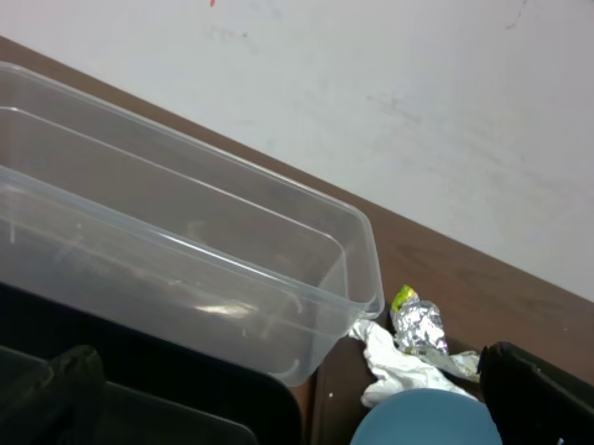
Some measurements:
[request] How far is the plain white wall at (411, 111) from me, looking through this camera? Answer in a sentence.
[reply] The distance between the lens and the plain white wall at (411, 111) is 56.0 centimeters.
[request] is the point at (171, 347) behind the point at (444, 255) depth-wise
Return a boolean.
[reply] false
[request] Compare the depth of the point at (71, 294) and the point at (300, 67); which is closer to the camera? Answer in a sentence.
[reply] Of the point at (71, 294) and the point at (300, 67), the lower depth value goes to the point at (71, 294).
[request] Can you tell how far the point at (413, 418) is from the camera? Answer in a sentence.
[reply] From the lens, the point at (413, 418) is about 27.3 centimeters away.
